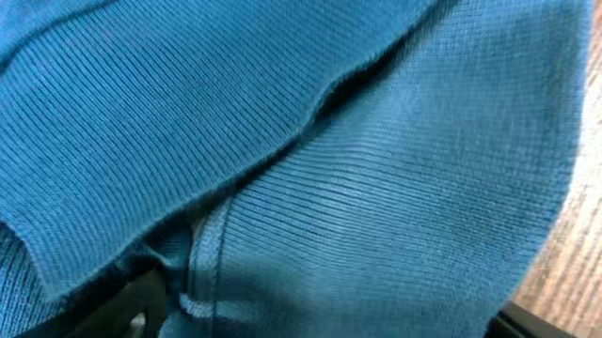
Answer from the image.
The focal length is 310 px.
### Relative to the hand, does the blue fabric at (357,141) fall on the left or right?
Right.

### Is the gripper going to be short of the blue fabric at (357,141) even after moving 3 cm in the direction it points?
No.

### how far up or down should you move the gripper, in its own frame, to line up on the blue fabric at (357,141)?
Up: 3.9 cm.

